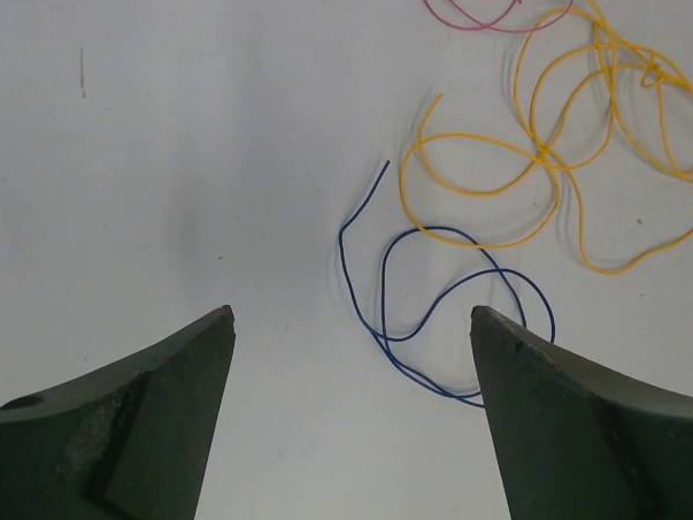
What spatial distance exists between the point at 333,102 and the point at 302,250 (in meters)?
0.09

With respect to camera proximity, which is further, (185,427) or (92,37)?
(92,37)

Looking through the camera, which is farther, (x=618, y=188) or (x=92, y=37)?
(x=618, y=188)

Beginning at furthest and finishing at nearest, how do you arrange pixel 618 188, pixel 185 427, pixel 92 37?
1. pixel 618 188
2. pixel 92 37
3. pixel 185 427

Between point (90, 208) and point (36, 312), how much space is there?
0.218ft

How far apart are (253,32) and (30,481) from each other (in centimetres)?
24.6

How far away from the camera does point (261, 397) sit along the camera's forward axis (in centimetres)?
26.7

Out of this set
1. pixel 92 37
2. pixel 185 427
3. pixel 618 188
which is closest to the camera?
pixel 185 427

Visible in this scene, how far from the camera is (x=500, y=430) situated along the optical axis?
0.12 m

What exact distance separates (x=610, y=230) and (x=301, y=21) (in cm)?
22.2

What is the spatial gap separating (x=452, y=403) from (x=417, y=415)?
0.075 ft

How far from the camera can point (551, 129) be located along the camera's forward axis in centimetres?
26.6

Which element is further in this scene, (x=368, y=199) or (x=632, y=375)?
(x=632, y=375)

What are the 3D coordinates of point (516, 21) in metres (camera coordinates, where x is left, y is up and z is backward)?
(-0.099, 0.139, -0.259)

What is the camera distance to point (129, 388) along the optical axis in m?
0.09

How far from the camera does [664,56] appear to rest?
0.26 m

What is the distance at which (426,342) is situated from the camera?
10.68 inches

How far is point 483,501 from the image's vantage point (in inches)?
11.14

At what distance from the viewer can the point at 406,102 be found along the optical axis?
25.8 centimetres

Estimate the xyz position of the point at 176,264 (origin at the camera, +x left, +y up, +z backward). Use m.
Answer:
(0.097, -0.002, -0.257)

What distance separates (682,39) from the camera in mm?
267

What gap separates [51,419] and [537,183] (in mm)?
266

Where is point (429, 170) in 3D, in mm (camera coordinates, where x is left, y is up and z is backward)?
(-49, 52, -262)
